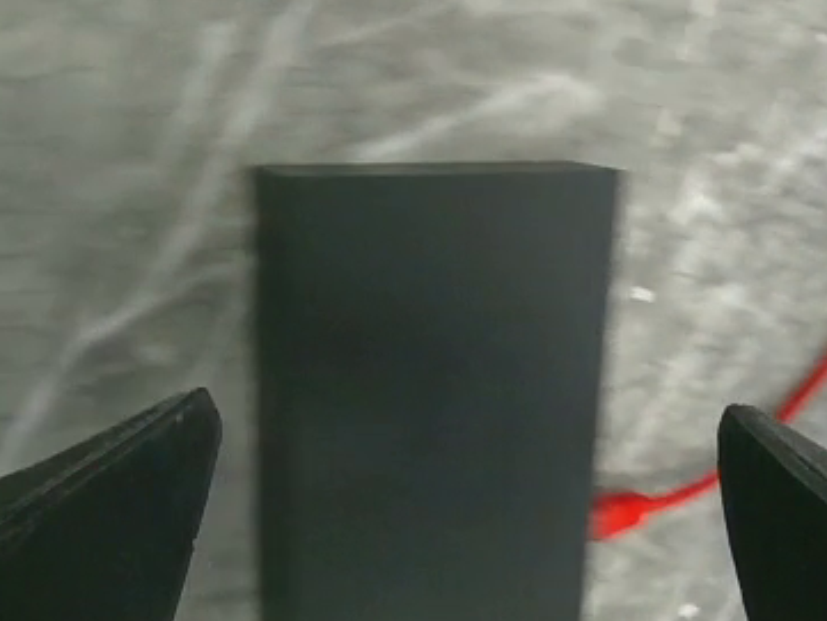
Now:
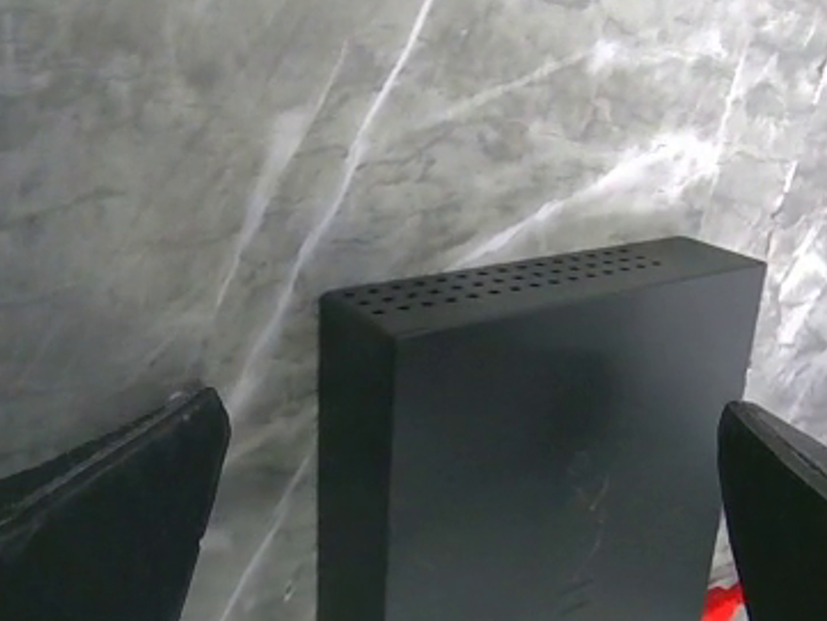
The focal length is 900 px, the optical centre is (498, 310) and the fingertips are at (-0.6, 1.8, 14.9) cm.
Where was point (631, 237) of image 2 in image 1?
[519, 156]
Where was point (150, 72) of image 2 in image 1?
out of view
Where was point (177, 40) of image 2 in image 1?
out of view
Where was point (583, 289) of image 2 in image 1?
[455, 170]
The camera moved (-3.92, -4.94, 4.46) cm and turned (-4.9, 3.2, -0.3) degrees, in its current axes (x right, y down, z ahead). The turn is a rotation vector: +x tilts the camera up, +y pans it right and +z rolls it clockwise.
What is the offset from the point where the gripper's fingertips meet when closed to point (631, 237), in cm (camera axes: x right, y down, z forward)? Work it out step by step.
Same point in image 1: (519, 156)
Lens distortion: small
Without the rotation = (519, 156) rotated by (4.9, -3.2, 0.3) degrees = (470, 75)
Shift in y = 75 − 237 = -162 px
Pixels from centre = 75 − 310 = -235 px
Depth = (focal length × move down − pixels from centre × move ahead) ÷ shift = (900 × (-4.94) − (-235) × 4.46) ÷ (-162) = (-4446 − (-1048.1)) ÷ (-162) = -3397.9 ÷ (-162) = 21.0 cm
Right of the camera = (x − centre x) × depth ÷ focal length = (631 − 498) × 21.0 ÷ 900 = 3.1 cm
Down from the camera = (y − centre y) × depth ÷ focal length = (237 − 310) × 21.0 ÷ 900 = -1.7 cm
From the fingertips = (right, down, depth) − fingertips = (3.1, -1.7, 21.0) − (-0.6, 1.8, 14.9) = (3.7, -3.5, 6.1) cm
Would the fingertips close on that exact spot? no
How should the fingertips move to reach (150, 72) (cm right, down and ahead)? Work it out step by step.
Same point in image 1: out of view, so can't triangulate
Estimated depth ≈ 13.0 cm
Right of the camera = (x − centre x) × depth ÷ focal length = (150 − 498) × 13.0 ÷ 900 = -5.0 cm
Down from the camera = (y − centre y) × depth ÷ focal length = (72 − 310) × 13.0 ÷ 900 = -3.4 cm
From the fingertips = (right, down, depth) − fingertips = (-5.0, -3.4, 13.0) − (-0.6, 1.8, 14.9) = (-4.4, -5.2, -1.9) cm
Would the fingertips close on that exact spot? no
